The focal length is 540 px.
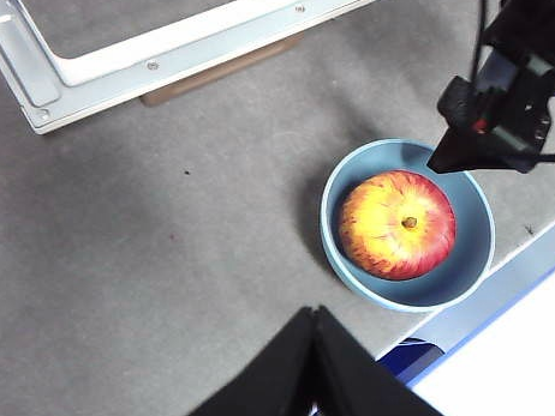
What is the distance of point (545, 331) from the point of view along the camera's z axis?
40.2 cm

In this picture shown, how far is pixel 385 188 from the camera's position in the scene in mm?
349

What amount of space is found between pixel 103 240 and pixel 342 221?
0.16m

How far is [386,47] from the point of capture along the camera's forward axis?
47.1cm

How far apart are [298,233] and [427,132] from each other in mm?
145

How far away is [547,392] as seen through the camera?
386mm

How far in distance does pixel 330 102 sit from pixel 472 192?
137 mm

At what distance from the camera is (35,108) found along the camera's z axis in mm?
348

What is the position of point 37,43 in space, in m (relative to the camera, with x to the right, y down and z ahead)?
(-0.154, -0.106, 0.366)

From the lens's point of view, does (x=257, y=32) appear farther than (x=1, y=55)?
Yes

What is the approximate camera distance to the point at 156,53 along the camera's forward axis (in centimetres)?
37.8

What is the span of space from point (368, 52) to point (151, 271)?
25.8cm

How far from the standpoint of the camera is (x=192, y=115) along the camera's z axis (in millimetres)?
415

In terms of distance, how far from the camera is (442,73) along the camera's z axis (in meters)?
0.47

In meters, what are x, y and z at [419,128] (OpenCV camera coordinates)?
(0.118, -0.066, 0.448)

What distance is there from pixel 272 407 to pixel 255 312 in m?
0.29

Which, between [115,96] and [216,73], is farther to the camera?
[216,73]

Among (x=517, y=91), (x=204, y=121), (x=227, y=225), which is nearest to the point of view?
(x=517, y=91)

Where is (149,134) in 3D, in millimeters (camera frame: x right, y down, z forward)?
(-92, -53, 404)

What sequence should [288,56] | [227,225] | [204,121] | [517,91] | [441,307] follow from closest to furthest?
[517,91] → [441,307] → [227,225] → [204,121] → [288,56]

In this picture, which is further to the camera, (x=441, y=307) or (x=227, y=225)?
(x=227, y=225)

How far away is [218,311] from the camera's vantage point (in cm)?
36.7

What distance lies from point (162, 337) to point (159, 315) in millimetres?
14
